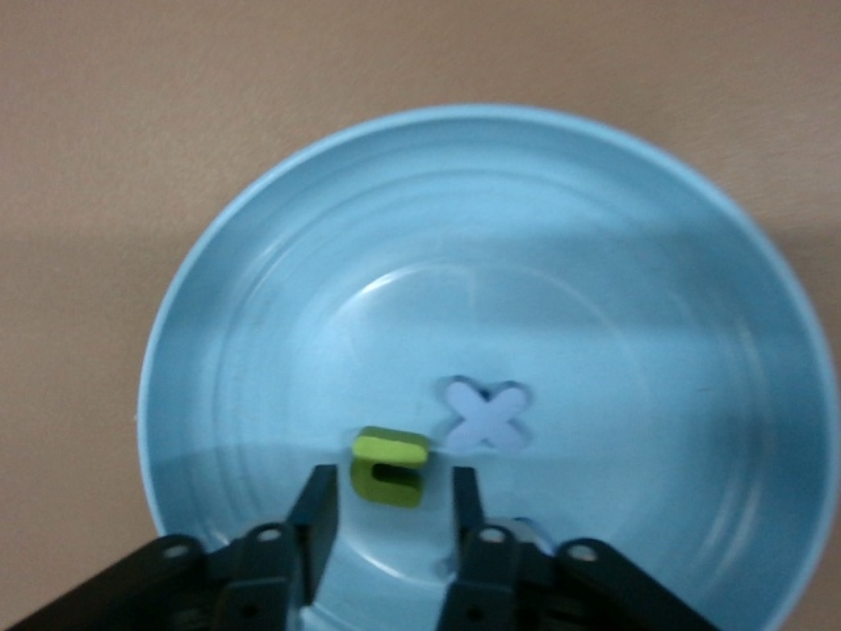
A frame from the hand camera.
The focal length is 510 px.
The TCP must translate sideways to align with the blue plate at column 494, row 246, by 32 mm to the right.
